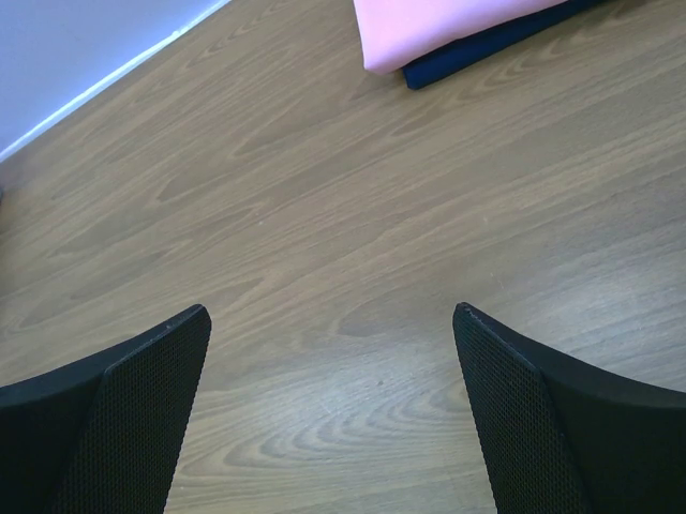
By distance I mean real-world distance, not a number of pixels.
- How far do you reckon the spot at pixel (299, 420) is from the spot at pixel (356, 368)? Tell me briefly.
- About 59 mm, straight-line.
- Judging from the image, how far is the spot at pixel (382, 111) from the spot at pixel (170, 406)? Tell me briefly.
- 309 mm
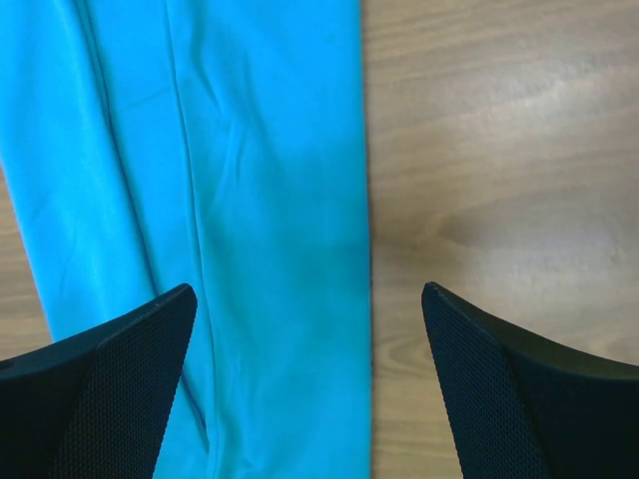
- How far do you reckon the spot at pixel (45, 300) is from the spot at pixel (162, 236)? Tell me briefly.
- About 114 mm, straight-line.
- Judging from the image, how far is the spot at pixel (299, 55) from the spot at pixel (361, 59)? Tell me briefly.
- 31 mm
